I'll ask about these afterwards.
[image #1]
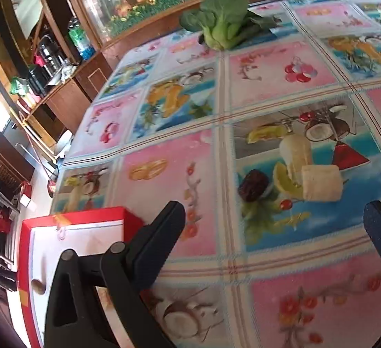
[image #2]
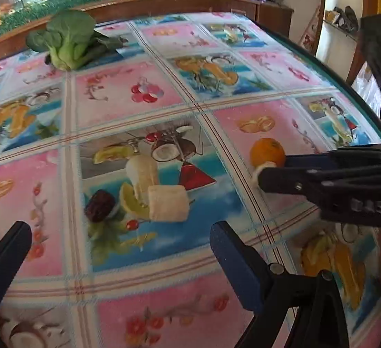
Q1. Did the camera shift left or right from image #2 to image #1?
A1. left

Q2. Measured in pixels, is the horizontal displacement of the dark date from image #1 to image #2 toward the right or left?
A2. left

